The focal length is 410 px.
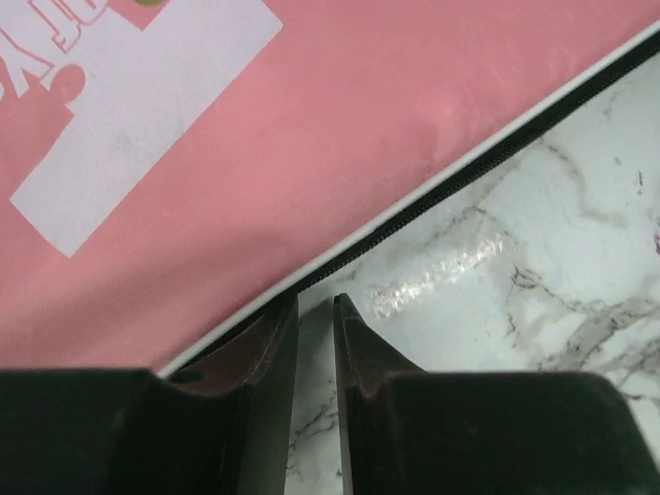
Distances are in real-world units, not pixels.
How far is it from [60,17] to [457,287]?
0.168 meters

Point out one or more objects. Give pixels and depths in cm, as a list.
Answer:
- cover (339, 134): 15.1 cm

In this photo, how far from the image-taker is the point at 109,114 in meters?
0.133

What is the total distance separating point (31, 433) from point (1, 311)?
13.3 cm

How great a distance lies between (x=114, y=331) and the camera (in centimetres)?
14.0

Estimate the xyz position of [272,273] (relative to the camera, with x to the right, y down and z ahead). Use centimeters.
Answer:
(-2.2, 0.8, 15.0)

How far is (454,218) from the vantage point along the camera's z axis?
0.163 m

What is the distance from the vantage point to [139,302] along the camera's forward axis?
0.141 metres

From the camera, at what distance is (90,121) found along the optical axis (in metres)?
0.132

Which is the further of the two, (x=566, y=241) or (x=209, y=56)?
(x=566, y=241)

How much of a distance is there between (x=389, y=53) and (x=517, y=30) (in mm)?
58

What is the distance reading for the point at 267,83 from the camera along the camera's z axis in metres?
0.143

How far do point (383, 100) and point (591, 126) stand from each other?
0.094 meters

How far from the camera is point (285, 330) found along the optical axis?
0.360ft

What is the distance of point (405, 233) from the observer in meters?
0.159

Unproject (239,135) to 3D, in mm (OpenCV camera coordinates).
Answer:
(-33, -41, 143)

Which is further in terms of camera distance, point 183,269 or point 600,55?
point 600,55
